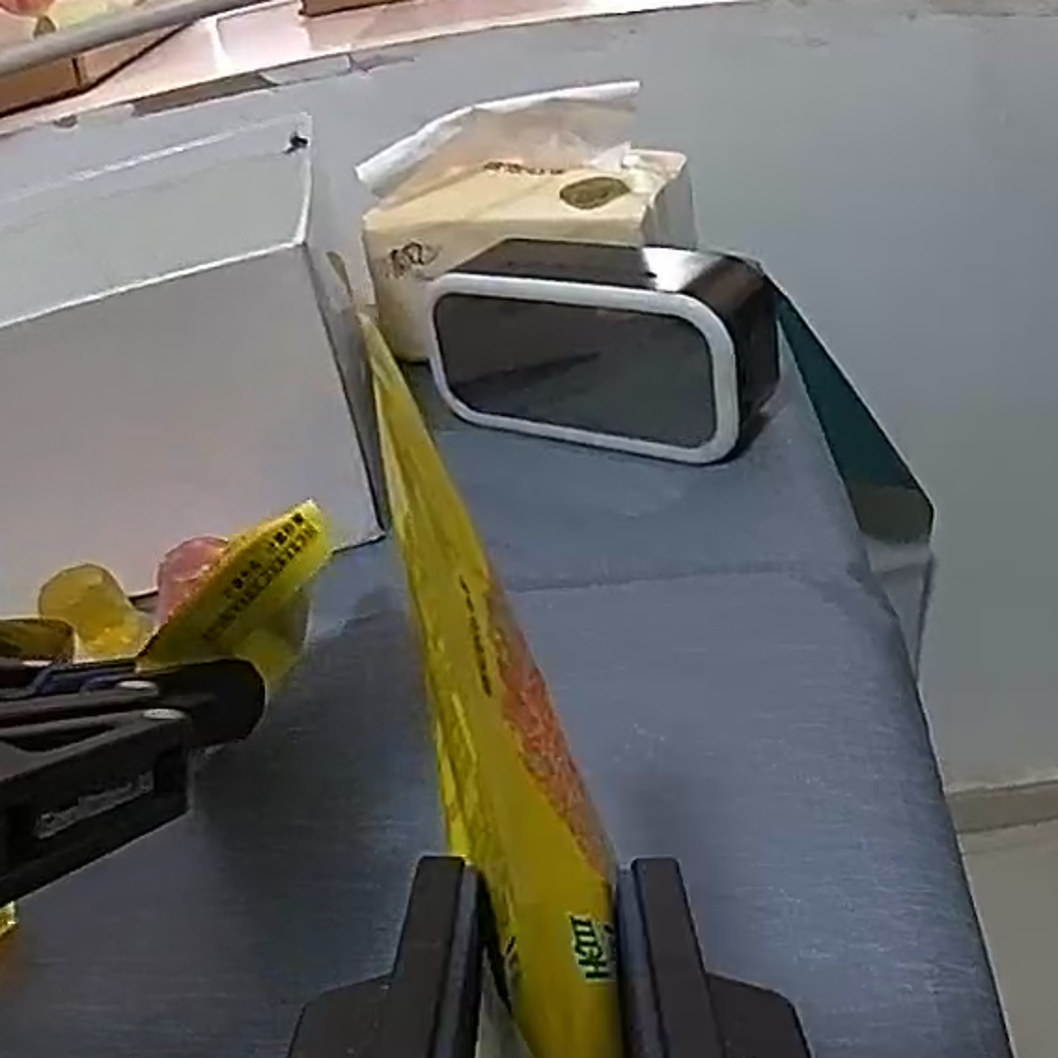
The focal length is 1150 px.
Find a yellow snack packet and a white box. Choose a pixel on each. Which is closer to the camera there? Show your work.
Yellow snack packet: at (519, 812), depth ~ 10.3 cm
White box: at (146, 375), depth ~ 36.9 cm
Comparison: 10.3 < 36.9
Answer: yellow snack packet
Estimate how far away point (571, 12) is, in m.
0.612
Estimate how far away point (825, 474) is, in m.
0.425
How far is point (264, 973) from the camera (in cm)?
27.8
